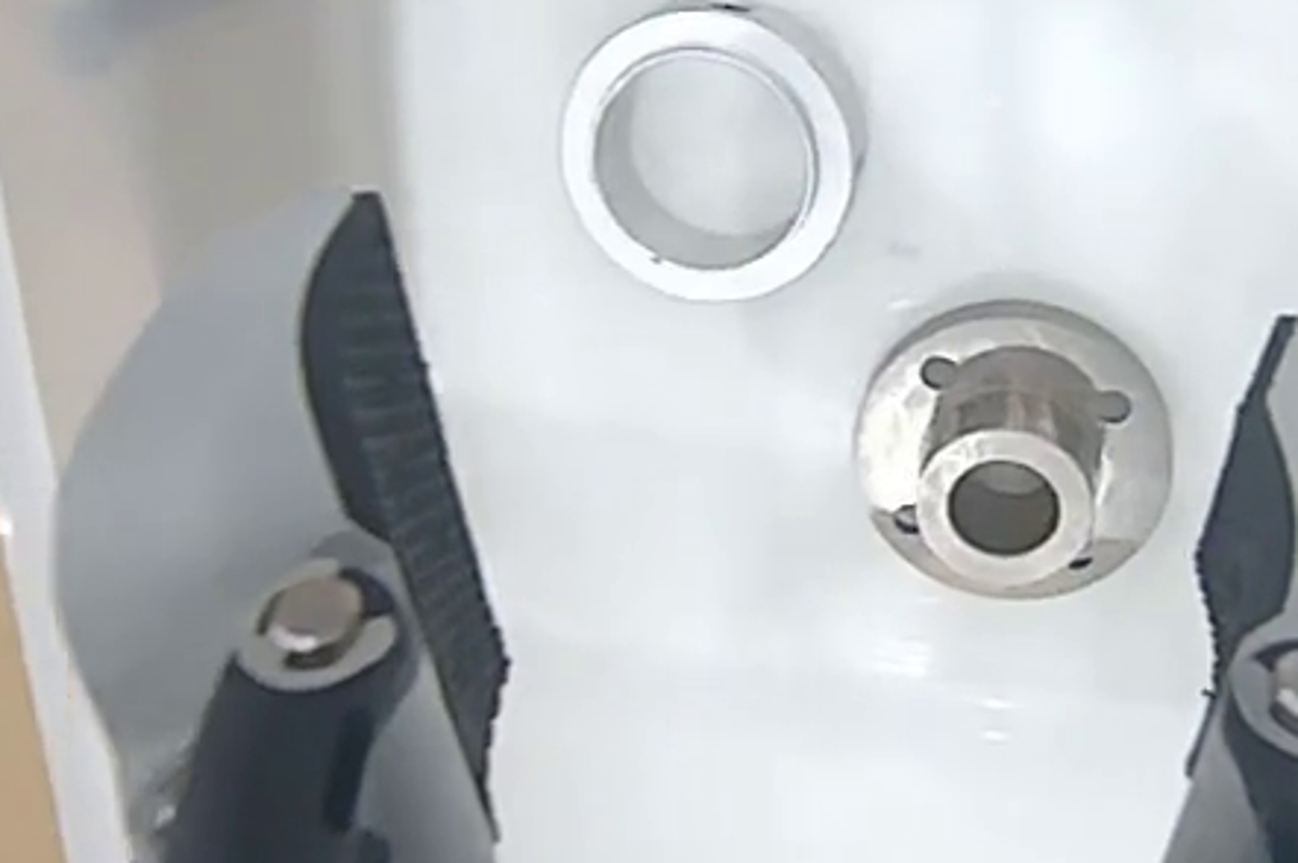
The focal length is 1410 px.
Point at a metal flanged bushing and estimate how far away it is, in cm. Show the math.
Location: (1002, 435)
Edges: (858, 450), (1167, 450)
Size in the image = 1167 − 858 = 309 px
Physical size ≈ 5.2 cm
Depth = focal length × physical size / size in the image = 1410 × 5.2 / 309 = 23.7 cm
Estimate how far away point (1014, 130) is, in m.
0.231
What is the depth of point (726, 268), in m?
0.236
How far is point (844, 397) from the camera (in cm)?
25.5
